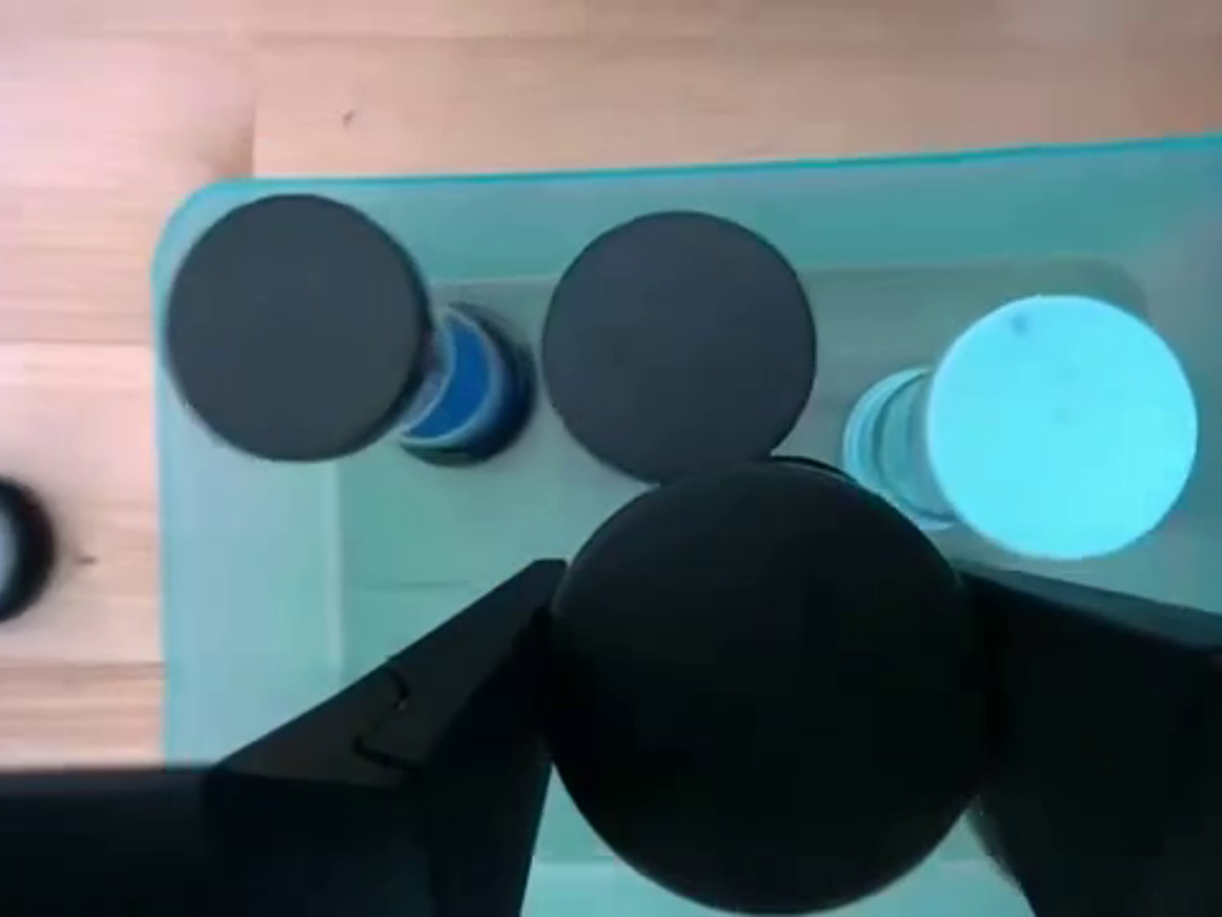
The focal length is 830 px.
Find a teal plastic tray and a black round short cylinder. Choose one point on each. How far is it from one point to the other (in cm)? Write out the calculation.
Teal plastic tray: at (1202, 227), depth ≈ 23.2 cm
Black round short cylinder: at (767, 701), depth ≈ 7.8 cm
Gap in the image plane ≈ 16.7 cm
Depth gap = 23.2 − 7.8 = 15.4 cm
Straight-line distance = √(gap in the image plane² + depth gap²) = √(16.7² + 15.4²) = 22.7 cm
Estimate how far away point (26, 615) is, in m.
0.245
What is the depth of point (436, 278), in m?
0.242
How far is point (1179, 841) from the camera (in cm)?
6.1
